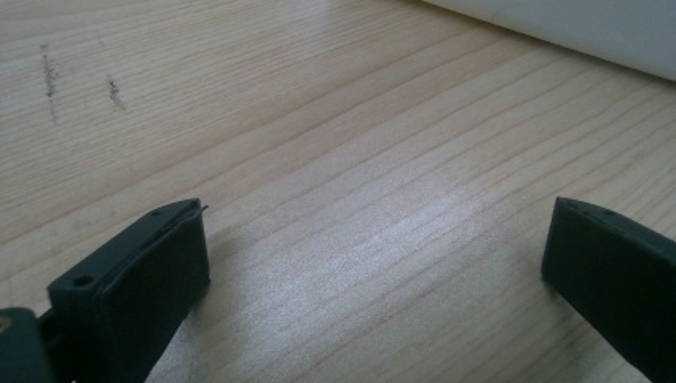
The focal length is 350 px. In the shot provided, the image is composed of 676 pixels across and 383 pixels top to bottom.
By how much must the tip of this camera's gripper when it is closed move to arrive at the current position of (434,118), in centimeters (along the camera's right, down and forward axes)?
(2.4, -3.3, 0.8)

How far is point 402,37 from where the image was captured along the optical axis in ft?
0.458

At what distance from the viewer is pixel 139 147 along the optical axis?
0.116 m

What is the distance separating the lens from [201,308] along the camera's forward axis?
0.309 ft

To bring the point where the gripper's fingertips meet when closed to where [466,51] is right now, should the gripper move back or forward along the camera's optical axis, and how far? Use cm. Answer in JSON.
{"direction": "forward", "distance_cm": 2.3}

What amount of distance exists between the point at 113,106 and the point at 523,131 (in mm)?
146

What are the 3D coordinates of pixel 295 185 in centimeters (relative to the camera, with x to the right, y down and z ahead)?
(-1.4, -0.2, 11.0)

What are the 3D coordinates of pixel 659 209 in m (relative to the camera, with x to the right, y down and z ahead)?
(0.100, 0.006, 0.107)

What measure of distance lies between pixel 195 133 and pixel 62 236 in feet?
0.164

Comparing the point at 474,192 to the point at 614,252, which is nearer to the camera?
the point at 614,252

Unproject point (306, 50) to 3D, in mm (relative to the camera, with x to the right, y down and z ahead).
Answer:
(-13, -56, 136)

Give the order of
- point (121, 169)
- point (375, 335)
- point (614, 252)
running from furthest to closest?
point (121, 169) > point (375, 335) > point (614, 252)

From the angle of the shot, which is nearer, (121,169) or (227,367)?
(227,367)

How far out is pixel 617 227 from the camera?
7.0cm

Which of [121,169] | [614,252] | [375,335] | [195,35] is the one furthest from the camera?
[195,35]

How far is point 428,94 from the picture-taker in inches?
4.97

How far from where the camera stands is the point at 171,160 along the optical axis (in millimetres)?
114

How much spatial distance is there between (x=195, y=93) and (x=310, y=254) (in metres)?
0.075

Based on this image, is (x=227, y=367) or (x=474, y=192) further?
(x=474, y=192)

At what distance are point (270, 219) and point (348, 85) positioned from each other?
0.191ft

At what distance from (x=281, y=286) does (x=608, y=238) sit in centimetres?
7.8

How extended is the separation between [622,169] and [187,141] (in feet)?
0.478

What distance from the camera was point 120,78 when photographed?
0.129m

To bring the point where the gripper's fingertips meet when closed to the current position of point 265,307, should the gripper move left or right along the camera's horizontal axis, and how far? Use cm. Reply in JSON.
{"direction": "left", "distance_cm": 3.0}

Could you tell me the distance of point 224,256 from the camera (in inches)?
3.96

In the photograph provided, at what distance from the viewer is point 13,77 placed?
130 mm

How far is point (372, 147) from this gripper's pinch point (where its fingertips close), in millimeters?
22
